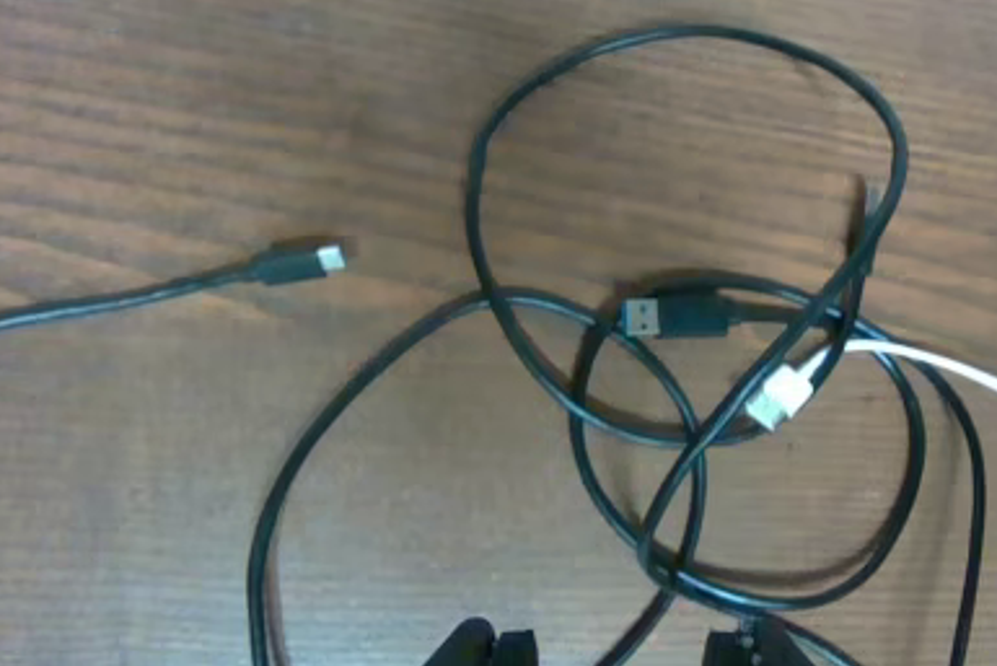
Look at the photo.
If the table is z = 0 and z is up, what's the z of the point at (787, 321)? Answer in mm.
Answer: 0
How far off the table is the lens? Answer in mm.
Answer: 291
